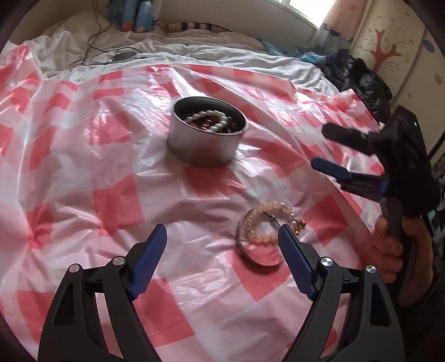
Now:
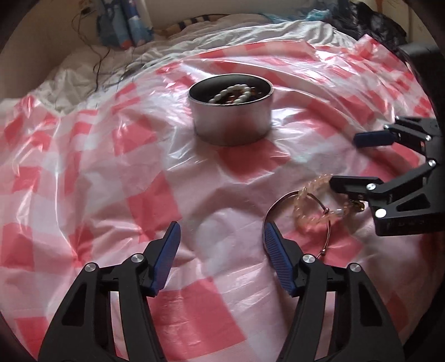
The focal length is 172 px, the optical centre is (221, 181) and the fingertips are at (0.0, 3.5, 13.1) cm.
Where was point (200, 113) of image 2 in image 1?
[176, 128]
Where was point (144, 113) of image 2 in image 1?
[125, 109]
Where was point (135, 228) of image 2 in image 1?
[96, 221]
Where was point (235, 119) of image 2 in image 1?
[206, 145]
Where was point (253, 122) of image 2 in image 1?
[220, 152]
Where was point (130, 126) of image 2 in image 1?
[109, 118]
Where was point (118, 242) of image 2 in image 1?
[79, 231]
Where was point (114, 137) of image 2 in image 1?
[91, 124]
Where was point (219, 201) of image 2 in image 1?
[178, 213]
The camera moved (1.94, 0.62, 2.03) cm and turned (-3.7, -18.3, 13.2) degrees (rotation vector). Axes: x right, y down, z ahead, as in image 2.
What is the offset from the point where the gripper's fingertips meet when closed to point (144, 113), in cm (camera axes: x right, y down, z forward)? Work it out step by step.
In image 1: (125, 109)
Lens distortion: too large to triangulate
Estimated depth: about 21.6 cm
Right of the camera: about -11.0 cm
Down from the camera: about -9.8 cm
From the fingertips = (right, down, depth) - fingertips = (-11.0, -9.8, 21.6) - (0.0, 3.5, 13.1) = (-11.0, -13.3, 8.5) cm
Between the fingers? no
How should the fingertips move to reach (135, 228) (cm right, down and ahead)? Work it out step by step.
In image 1: (96, 221)
Lens distortion: too large to triangulate
Estimated depth: about 15.0 cm
Right of the camera: about -8.4 cm
Down from the camera: about 4.6 cm
From the fingertips = (right, down, depth) - fingertips = (-8.4, 4.6, 15.0) - (0.0, 3.5, 13.1) = (-8.4, 1.1, 1.9) cm
Between the fingers? no
